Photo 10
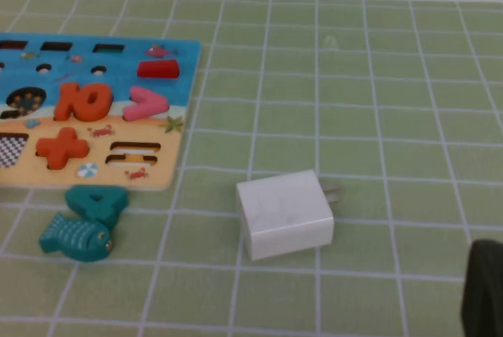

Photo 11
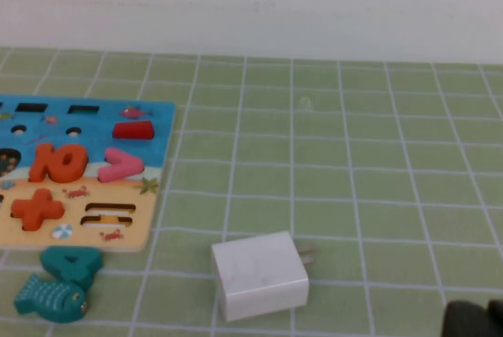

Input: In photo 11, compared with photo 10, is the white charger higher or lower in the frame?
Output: lower
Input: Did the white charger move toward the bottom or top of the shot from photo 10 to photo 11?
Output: bottom
